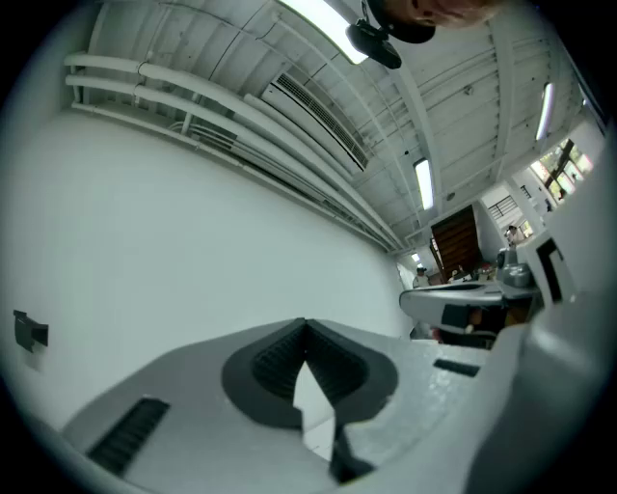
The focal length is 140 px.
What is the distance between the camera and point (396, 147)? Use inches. 56.2 inches
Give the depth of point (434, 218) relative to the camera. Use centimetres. 265.2 centimetres
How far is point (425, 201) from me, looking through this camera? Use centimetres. 185.1 centimetres
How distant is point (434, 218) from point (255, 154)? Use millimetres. 3641 millimetres
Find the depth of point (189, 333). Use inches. 19.0 inches
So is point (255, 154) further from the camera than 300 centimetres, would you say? nope
